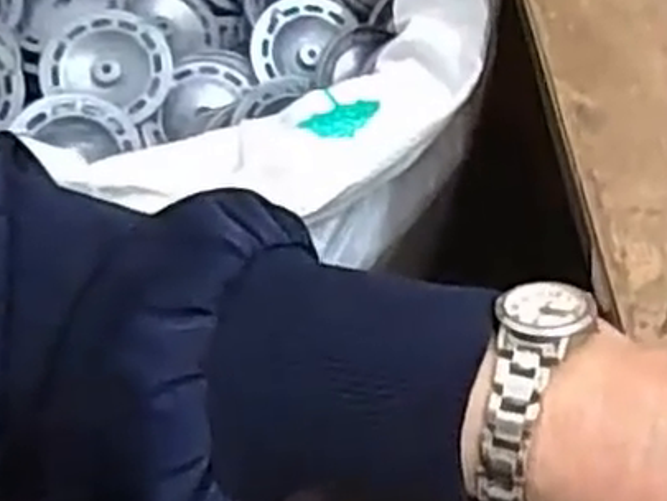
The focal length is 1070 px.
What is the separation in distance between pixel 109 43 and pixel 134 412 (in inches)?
10.31

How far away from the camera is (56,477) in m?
0.309

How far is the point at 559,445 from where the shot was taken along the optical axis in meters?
0.267

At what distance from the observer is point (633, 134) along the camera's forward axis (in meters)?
0.354

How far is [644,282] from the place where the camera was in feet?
1.084

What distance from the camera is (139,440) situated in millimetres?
295

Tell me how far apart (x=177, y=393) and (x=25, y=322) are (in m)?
0.048

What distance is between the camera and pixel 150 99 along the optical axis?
0.505 meters

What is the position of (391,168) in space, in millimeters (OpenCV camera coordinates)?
(23, -32, 419)

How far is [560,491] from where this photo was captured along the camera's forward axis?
266mm

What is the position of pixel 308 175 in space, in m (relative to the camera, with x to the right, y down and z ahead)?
(-0.009, -0.028, 0.403)

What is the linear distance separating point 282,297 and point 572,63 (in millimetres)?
139

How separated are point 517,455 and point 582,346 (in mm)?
33

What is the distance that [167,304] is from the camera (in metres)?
0.300

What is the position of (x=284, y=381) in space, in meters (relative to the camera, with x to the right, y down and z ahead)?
(-0.013, 0.035, 0.303)

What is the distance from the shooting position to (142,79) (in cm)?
51.3
